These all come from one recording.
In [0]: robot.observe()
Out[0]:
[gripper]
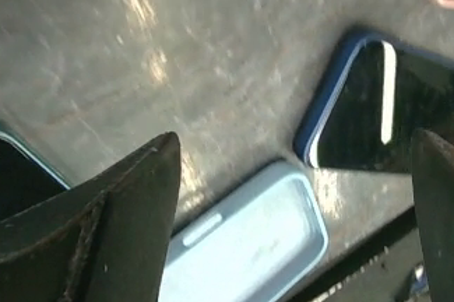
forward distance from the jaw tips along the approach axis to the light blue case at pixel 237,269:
0.6 inches.
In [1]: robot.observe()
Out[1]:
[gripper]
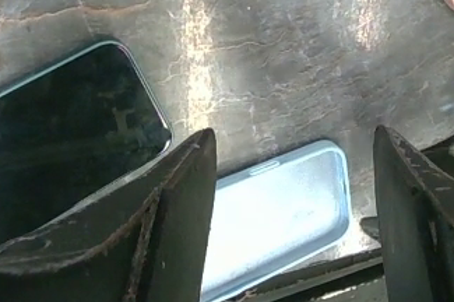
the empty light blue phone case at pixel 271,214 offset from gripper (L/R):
Left: 0.6 inches.
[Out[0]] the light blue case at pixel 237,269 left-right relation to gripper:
Left.
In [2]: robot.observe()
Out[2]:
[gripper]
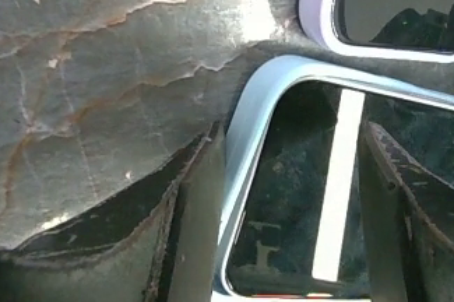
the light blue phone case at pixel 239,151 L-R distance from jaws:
Left: 0.6 inches.
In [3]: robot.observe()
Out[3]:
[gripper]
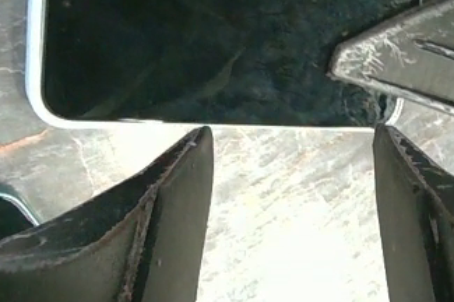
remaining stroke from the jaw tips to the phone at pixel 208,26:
2.6 inches.
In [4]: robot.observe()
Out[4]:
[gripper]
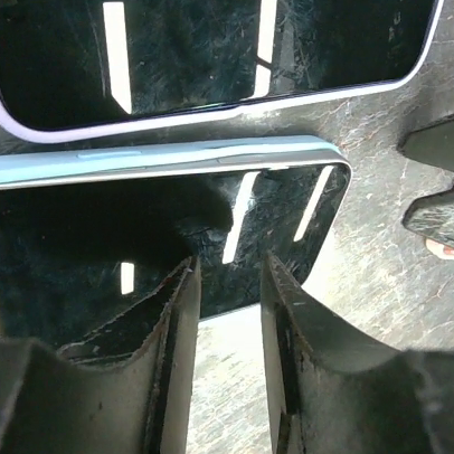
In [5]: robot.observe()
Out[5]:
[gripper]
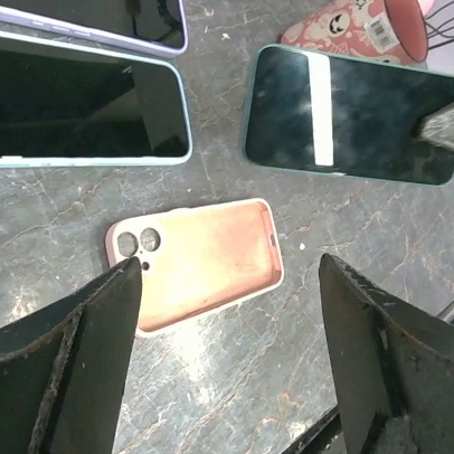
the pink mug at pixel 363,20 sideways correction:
Right: 4.3 inches.
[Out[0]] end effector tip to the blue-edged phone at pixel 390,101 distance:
5.5 inches.
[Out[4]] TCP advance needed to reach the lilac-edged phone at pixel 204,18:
1.2 inches.
